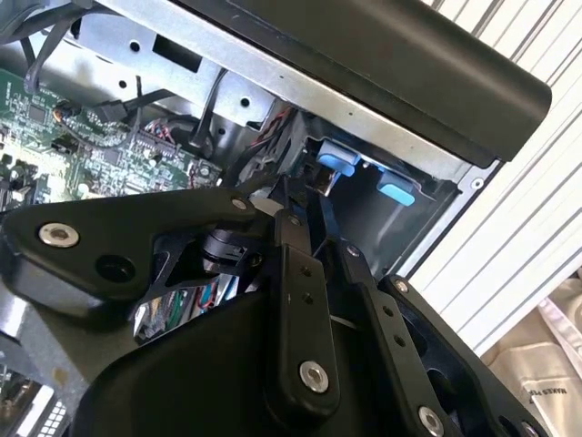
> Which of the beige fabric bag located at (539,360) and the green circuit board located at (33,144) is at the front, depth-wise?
The green circuit board.
